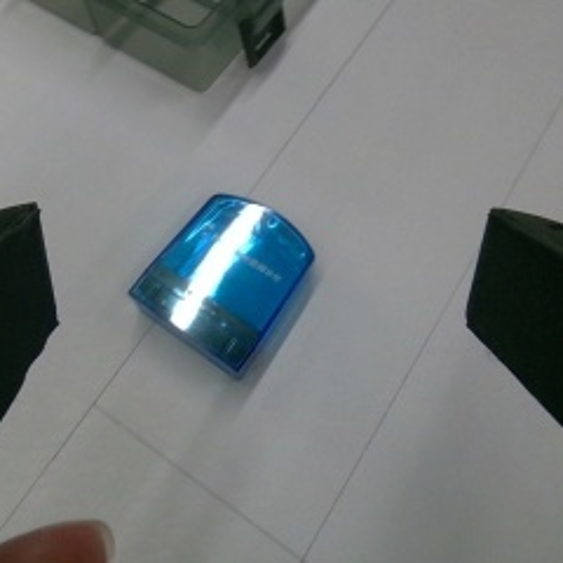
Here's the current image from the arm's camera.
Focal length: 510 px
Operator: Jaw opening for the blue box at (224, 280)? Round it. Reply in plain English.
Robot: 5 centimetres wide.
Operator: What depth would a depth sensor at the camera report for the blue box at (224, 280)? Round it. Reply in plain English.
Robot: Roughly 19 centimetres from the viewpoint.
